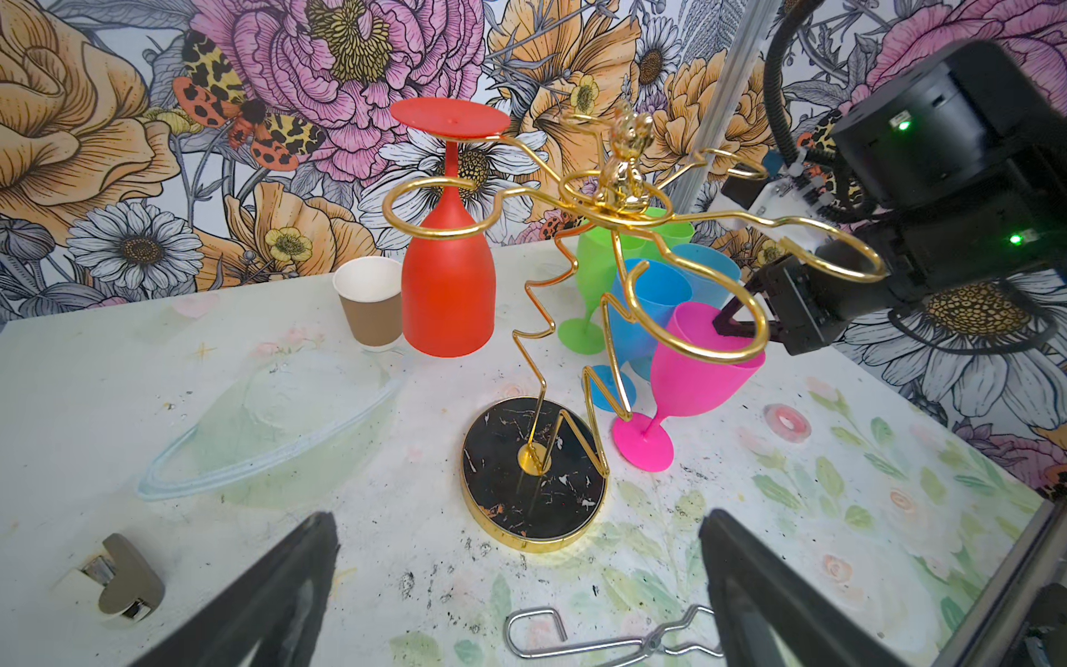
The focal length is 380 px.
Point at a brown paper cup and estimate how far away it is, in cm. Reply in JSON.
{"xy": [368, 276], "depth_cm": 48.2}
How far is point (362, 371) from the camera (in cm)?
47.3
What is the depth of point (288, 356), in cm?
47.5
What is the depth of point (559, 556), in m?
0.348
